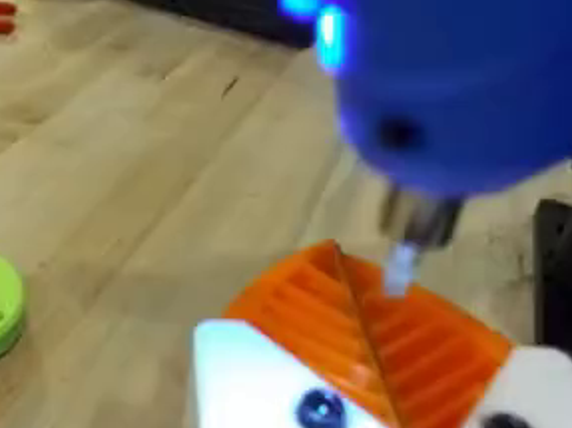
lens-to-point 4,102 distance ... 579mm
point 188,221 distance from viewpoint ... 494mm
camera distance difference point 26,36 vs point 98,315 ... 301mm
point 38,381 z distance from camera ... 347mm
